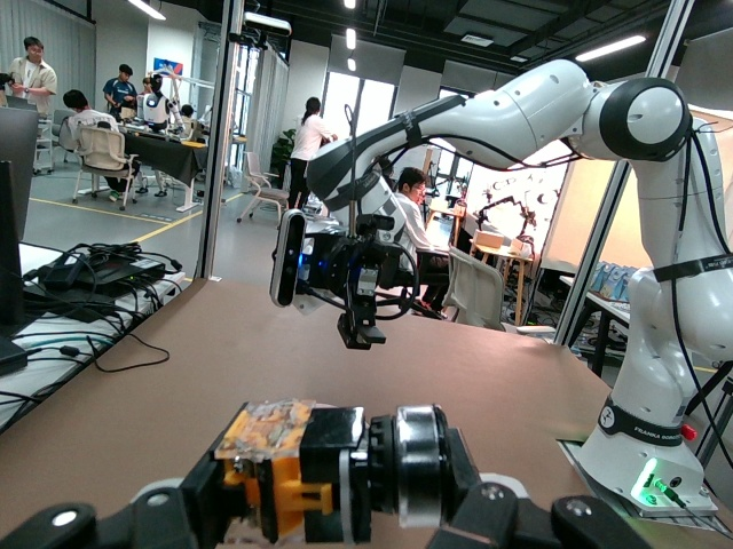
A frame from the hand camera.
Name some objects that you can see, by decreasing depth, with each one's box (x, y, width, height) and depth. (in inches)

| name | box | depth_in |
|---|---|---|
| black computer monitor | [0, 108, 38, 132] | 45.2 |
| black computer monitor | [0, 161, 24, 174] | 35.9 |
| wooden desk | [0, 280, 608, 255] | 26.2 |

